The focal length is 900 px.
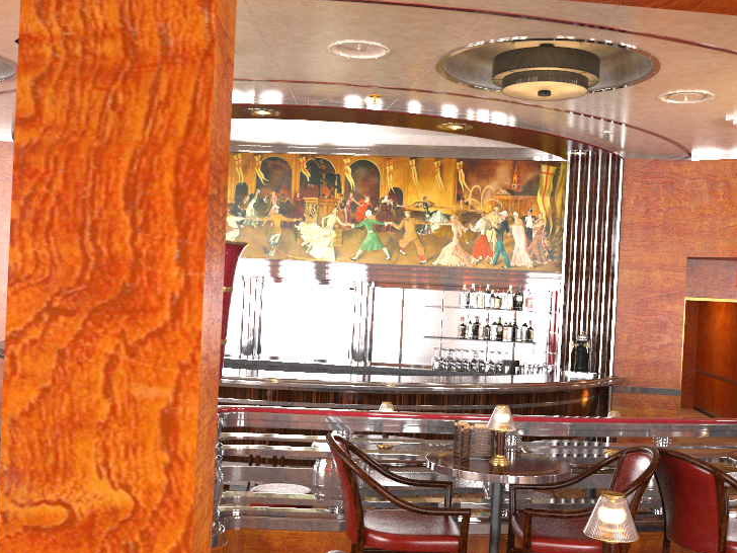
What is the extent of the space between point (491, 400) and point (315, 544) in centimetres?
480

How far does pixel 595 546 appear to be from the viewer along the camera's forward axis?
145 inches

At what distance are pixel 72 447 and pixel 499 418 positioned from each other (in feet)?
8.42

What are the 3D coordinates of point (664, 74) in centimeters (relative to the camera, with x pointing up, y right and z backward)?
(153, 224, -685)

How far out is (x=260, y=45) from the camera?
6584mm

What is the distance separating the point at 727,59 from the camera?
6.37 meters

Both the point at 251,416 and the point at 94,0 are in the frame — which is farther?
the point at 251,416

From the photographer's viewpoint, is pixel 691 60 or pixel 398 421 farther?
pixel 691 60

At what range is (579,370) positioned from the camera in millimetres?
10311

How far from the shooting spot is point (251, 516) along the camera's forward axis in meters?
4.14

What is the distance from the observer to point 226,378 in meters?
8.04

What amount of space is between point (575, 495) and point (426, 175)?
4322 millimetres

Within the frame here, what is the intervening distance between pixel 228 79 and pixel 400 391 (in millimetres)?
6621

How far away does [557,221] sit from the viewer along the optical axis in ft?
35.4

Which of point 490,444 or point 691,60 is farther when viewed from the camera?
point 691,60

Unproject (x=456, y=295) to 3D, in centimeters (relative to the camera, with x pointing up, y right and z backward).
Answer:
(-23, 109, -1112)

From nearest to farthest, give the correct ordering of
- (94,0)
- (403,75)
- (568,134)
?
(94,0), (403,75), (568,134)

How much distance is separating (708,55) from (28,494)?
590 centimetres

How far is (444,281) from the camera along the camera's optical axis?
10.9 m

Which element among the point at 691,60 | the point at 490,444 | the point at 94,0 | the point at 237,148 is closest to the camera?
the point at 94,0

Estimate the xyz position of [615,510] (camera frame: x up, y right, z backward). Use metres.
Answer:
(-0.56, 0.58, -2.11)

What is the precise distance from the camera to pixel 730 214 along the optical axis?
1008 centimetres

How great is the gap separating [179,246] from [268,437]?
9.00 ft
